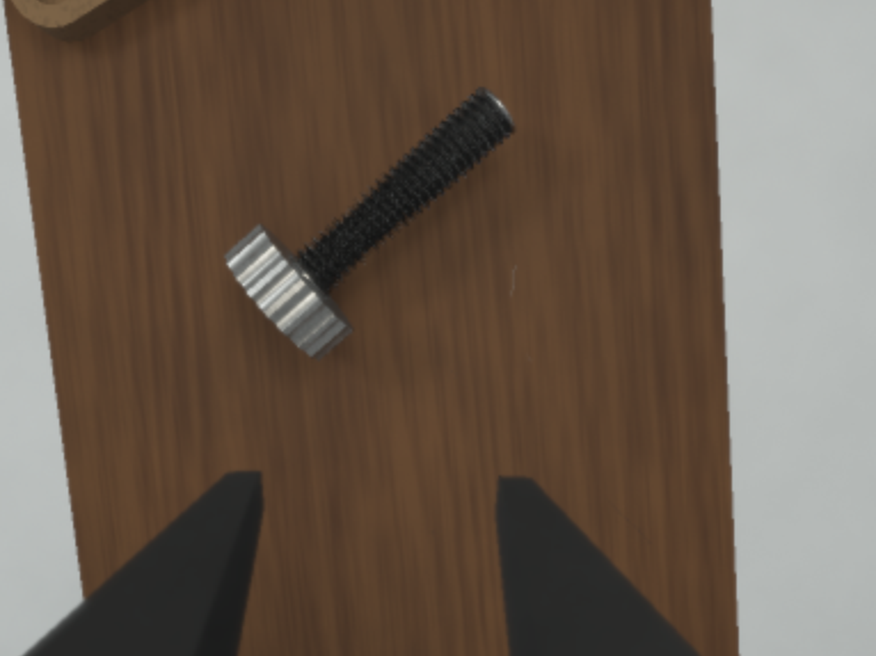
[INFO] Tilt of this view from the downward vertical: 1°
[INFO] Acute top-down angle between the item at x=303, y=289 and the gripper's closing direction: 42°
